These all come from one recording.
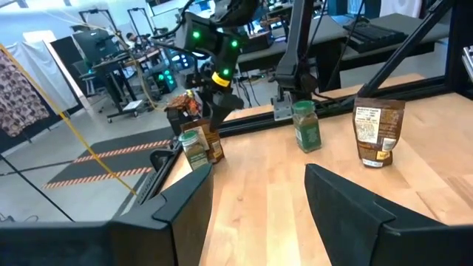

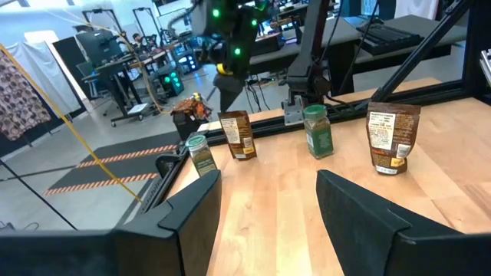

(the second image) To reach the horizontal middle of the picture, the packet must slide left.
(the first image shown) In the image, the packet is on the right.
